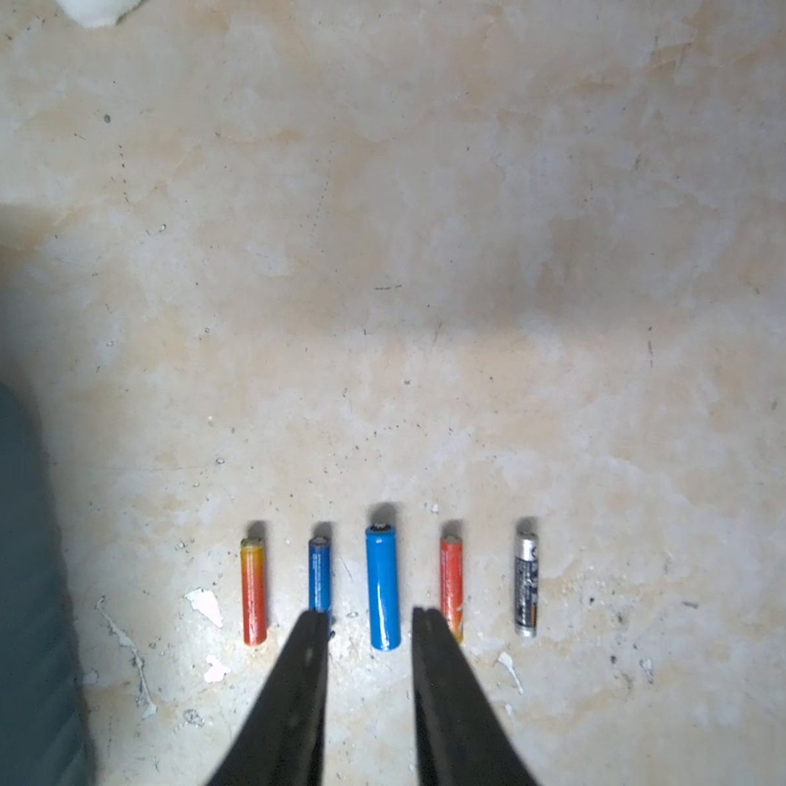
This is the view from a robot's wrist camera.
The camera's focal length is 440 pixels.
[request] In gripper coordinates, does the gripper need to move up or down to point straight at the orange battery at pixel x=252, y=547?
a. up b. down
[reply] b
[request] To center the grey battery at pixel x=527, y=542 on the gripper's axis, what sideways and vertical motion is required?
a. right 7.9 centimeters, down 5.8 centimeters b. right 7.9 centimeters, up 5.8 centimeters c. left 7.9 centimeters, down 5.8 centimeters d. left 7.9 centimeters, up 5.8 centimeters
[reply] a
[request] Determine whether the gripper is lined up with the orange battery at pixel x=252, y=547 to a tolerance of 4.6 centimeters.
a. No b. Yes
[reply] a
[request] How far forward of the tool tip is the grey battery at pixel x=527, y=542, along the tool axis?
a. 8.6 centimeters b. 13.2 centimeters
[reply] a
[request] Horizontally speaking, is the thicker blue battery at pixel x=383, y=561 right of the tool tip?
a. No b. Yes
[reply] b
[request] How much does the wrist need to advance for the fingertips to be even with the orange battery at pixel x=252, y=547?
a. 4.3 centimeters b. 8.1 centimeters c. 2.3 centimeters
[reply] b
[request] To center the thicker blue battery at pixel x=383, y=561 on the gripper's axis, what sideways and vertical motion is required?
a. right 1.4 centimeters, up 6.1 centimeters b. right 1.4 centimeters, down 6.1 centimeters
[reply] b
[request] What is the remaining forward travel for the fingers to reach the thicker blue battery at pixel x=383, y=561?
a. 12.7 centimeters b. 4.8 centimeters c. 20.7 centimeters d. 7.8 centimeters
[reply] d
